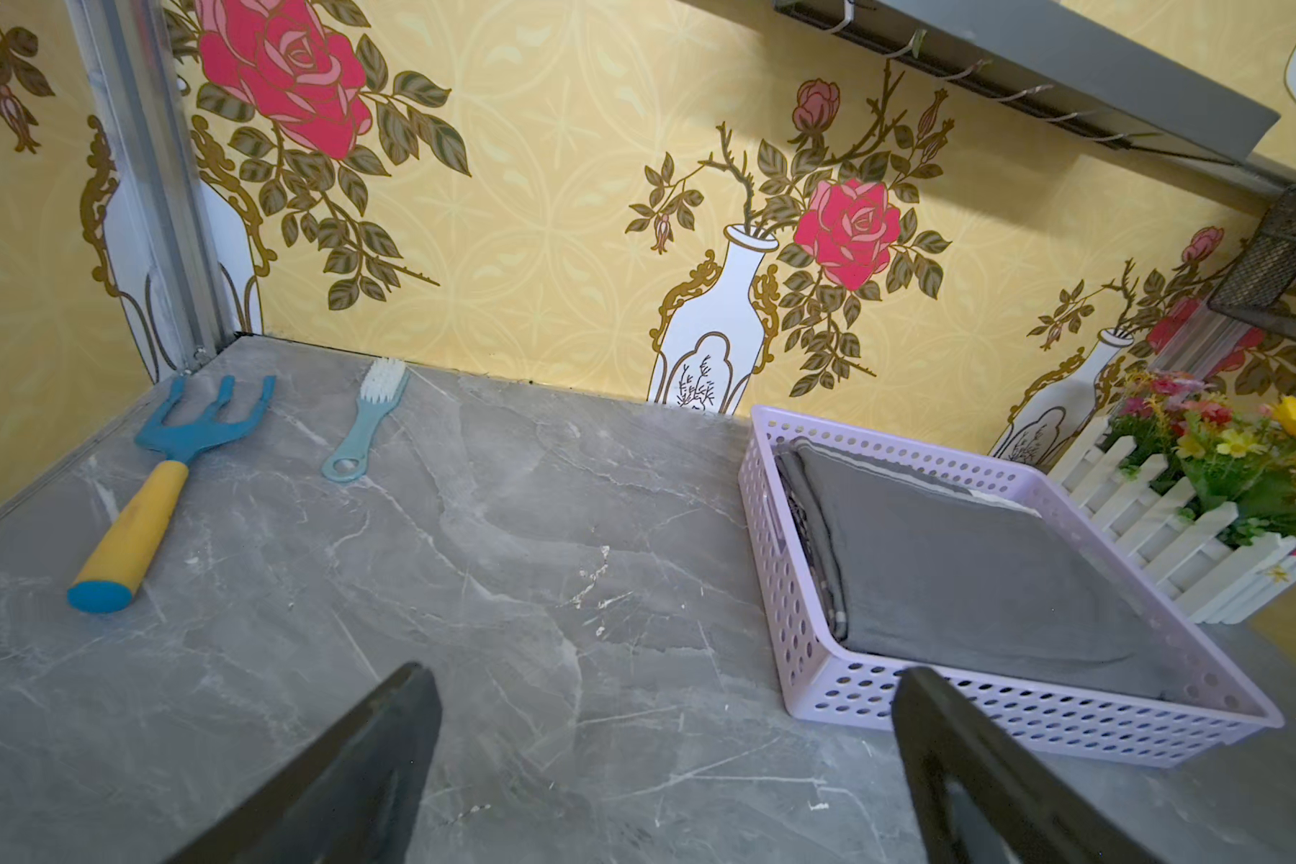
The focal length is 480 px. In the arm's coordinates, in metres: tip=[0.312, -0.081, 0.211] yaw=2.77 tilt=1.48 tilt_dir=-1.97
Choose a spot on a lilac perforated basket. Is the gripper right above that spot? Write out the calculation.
Lilac perforated basket: at (834, 682)
Going straight down, the gripper lands: below the image
Offset right in the image ≈ 0.150 m
Offset up in the image ≈ 0.112 m
Image right, in the arm's axes = (cos(yaw), sin(yaw)) = (cos(2.77), sin(2.77)) = (-0.932, 0.363)
Image up, in the arm's axes = (-sin(yaw), cos(yaw)) = (-0.363, -0.932)
Move = offset right * image right + offset up * image up = 0.150 * (-0.932, 0.363) + 0.112 * (-0.363, -0.932) = (-0.180, -0.050) m
Goal = tip + move = (0.312, -0.081) + (-0.180, -0.050) = (0.132, -0.131) m
Distance to move = sqrt((-0.180)^2 + (-0.050)^2) = 0.187 m
Lined up (within 0.02 m)? 0.187 >= 0.02, so no
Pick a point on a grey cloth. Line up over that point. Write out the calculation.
Grey cloth: at (954, 583)
Going straight down, the gripper lands: below the image
Offset right in the image ≈ 0.266 m
Offset up in the image ≈ 0.191 m
Image right, in the arm's axes = (cos(yaw), sin(yaw)) = (cos(2.77), sin(2.77)) = (-0.932, 0.363)
Image up, in the arm's axes = (-sin(yaw), cos(yaw)) = (-0.363, -0.932)
Move = offset right * image right + offset up * image up = 0.266 * (-0.932, 0.363) + 0.191 * (-0.363, -0.932) = (-0.317, -0.081) m
Goal = tip + move = (0.312, -0.081) + (-0.317, -0.081) = (-0.005, -0.162) m
Distance to move = sqrt((-0.317)^2 + (-0.081)^2) = 0.327 m
Already lined up (within 0.02 m)? 0.327 >= 0.02, so no
